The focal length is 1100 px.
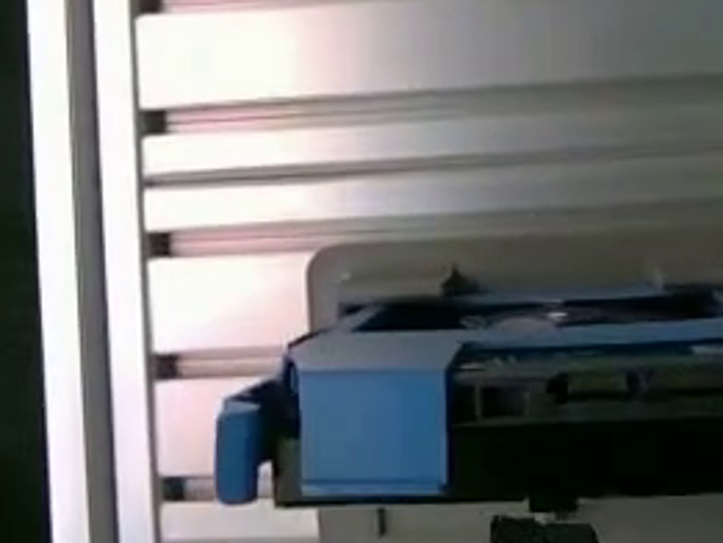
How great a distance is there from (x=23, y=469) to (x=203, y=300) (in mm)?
983

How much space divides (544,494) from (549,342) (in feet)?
0.122

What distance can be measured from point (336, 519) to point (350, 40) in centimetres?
15.1

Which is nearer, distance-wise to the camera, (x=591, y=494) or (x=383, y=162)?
(x=591, y=494)

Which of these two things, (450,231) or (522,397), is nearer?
(522,397)

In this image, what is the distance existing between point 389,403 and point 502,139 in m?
0.168

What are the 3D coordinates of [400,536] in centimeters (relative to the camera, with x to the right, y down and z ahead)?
(1.3, 8.1, 35.1)

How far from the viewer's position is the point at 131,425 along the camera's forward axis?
375 mm

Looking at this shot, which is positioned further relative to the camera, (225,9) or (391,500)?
(225,9)

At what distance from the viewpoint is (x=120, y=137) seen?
0.367 m

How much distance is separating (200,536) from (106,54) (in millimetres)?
160

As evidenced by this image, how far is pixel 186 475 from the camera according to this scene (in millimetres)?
375

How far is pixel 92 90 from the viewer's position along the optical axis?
1.227ft

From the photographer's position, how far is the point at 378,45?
35.0 centimetres

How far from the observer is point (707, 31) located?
0.331 metres

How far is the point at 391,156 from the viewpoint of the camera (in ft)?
1.159

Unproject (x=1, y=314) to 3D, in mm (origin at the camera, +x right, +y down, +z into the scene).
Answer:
(-393, 43, 1268)

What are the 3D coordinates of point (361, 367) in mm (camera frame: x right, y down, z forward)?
(0, 17, 200)

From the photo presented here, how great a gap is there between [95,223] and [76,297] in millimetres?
25

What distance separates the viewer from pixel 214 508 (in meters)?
0.373

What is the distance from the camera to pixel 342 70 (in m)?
0.353
